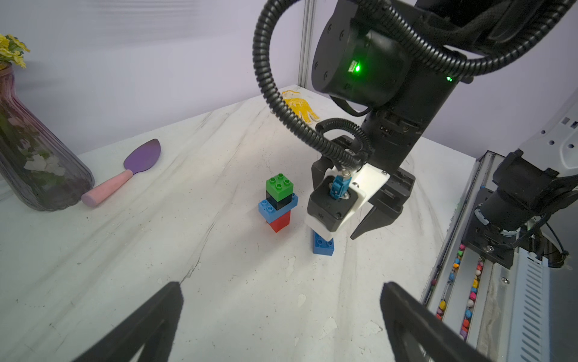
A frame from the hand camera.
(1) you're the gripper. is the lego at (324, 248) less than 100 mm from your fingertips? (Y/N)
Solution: N.
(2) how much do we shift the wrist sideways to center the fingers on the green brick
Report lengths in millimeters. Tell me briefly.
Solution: Probably 12 mm to the left.
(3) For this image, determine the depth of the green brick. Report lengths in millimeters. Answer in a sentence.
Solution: The depth is 313 mm.
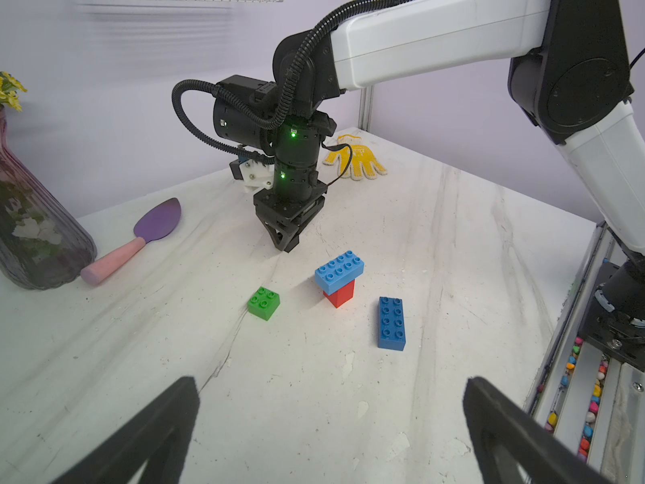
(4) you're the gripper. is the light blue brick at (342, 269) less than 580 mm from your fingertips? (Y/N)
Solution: Y.
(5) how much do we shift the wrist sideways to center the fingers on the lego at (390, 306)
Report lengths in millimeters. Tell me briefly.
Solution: Probably 76 mm to the right.
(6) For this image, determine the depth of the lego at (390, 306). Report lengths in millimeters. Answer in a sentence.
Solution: The depth is 381 mm.
